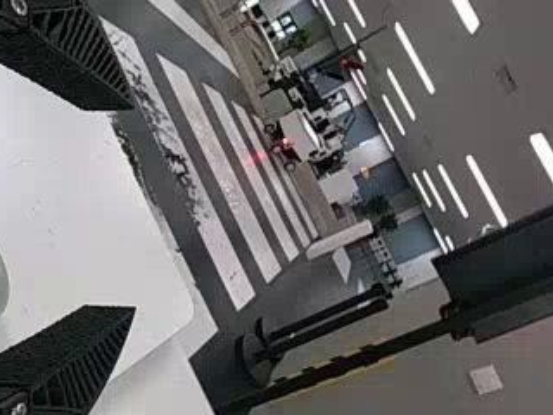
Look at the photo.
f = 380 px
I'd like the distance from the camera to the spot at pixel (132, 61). 2711 millimeters
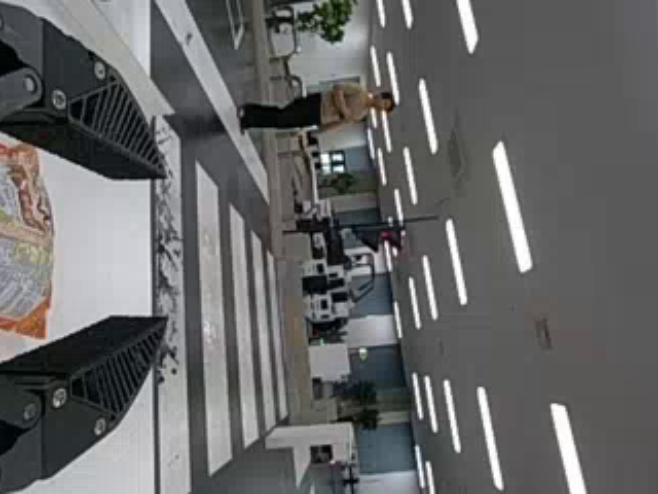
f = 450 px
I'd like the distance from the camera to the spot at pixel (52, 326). 432 millimeters
